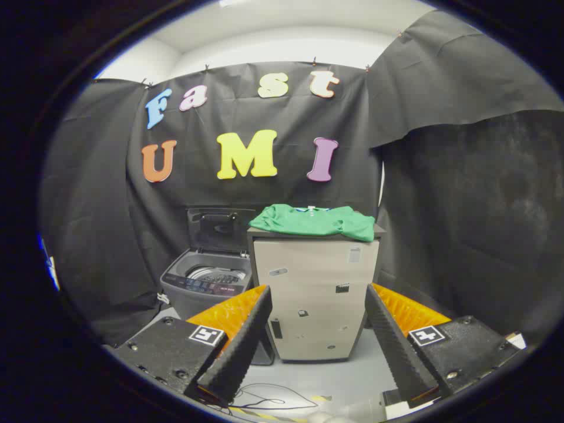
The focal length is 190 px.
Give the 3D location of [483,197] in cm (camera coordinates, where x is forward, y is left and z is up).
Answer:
(30.7, -57.2, 5.4)

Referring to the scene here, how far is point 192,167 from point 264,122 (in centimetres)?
53.7

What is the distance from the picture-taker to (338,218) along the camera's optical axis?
550 millimetres

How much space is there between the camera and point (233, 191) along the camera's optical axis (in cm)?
110.6

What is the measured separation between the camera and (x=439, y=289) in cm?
48.8

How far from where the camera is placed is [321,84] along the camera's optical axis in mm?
908

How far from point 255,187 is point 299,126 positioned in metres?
0.482

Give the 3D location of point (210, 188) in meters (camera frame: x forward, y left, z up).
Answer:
(1.105, 0.447, 0.161)

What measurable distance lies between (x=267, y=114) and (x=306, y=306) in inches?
44.12

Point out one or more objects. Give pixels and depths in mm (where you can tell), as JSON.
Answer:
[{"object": "loose cable", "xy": [269, 402]}, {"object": "washer", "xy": [208, 281]}, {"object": "green shirt", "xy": [314, 221], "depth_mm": 553}, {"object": "beige cabinet", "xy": [316, 294], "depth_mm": 531}, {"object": "pale grey floor", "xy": [328, 376]}]

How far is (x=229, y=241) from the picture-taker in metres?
0.824

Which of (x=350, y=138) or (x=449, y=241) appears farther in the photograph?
(x=350, y=138)

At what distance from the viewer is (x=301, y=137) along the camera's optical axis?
3.340ft

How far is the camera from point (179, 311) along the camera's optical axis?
1.905ft

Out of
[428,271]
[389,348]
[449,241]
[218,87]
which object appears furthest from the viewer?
[218,87]

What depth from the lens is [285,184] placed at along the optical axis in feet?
3.587

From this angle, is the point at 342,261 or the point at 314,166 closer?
the point at 342,261

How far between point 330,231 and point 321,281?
18.4 cm
